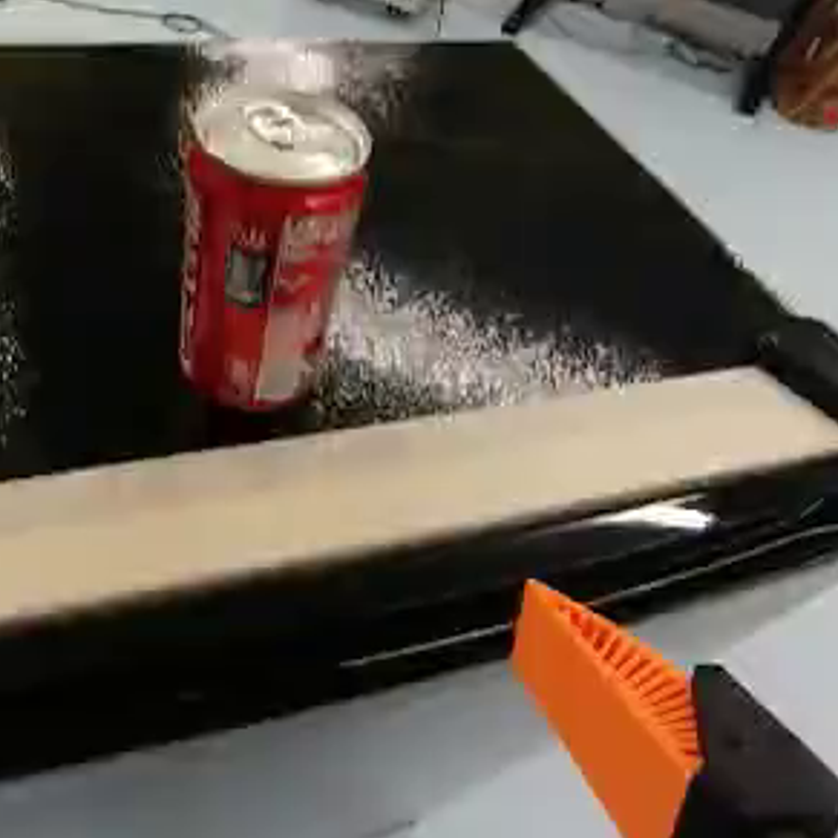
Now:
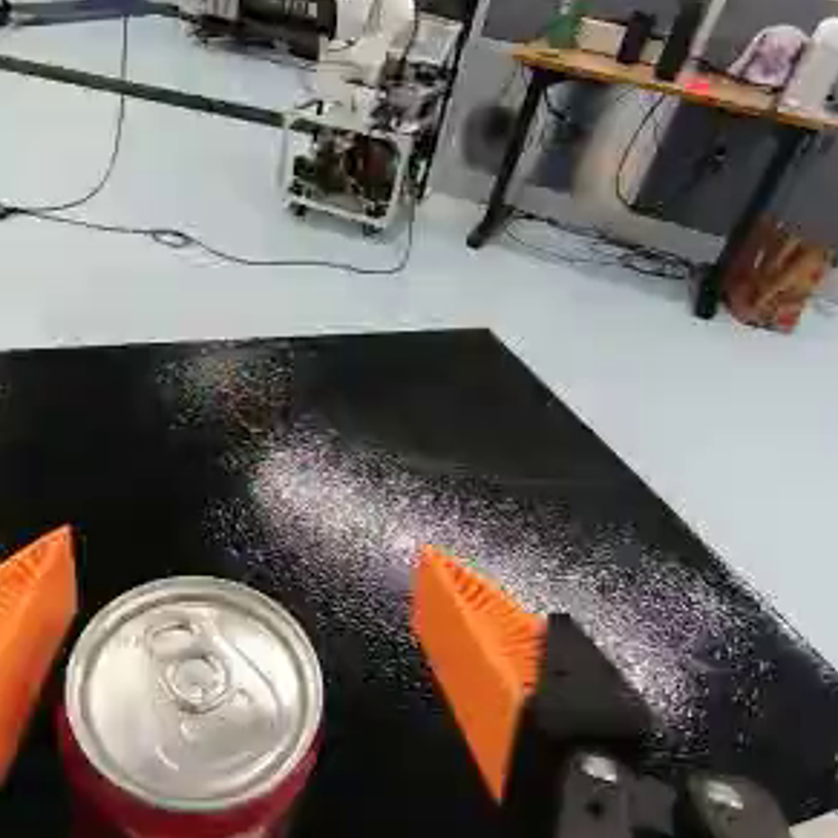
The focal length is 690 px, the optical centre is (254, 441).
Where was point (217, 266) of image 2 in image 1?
hidden
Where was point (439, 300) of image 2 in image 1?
hidden
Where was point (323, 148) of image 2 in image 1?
out of view
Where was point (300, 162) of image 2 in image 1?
out of view
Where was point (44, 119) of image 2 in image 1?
out of view
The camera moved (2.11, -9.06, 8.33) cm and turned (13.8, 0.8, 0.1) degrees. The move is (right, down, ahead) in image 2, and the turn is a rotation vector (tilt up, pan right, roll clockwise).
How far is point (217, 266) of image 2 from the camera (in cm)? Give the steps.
Same point in image 1: hidden, so can't triangulate
Depth ≈ 240.0 cm
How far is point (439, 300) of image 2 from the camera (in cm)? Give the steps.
Same point in image 1: hidden, so can't triangulate
Depth ≈ 242.5 cm
